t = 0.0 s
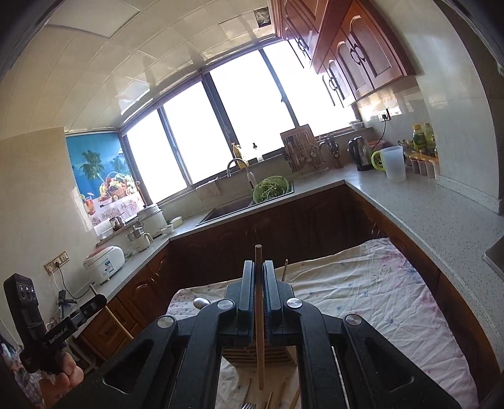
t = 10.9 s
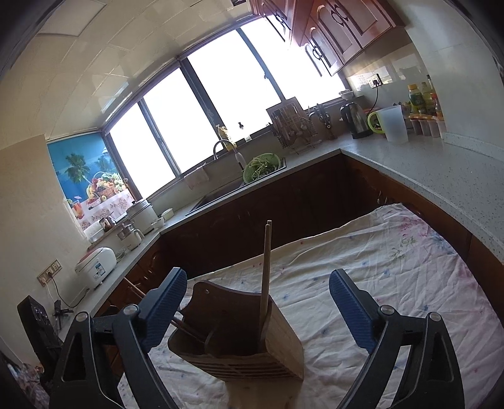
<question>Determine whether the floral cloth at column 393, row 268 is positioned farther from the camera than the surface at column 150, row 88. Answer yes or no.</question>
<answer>No</answer>
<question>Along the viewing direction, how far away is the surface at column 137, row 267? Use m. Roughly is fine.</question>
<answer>It's roughly 1.1m from the lens.</answer>
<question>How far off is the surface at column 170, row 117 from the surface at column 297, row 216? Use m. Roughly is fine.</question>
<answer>I get 1.7m.</answer>
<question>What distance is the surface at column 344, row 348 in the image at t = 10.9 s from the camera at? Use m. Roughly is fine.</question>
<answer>The surface at column 344, row 348 in the image at t = 10.9 s sits about 0.2m away.</answer>
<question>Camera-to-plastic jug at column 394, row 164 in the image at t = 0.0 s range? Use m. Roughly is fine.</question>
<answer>Around 0.7m.</answer>
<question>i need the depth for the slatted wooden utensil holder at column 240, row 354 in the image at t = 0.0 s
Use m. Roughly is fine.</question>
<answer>About 0.3m.</answer>
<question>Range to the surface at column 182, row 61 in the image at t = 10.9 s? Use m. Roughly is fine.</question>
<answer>Estimated at 1.4m.</answer>
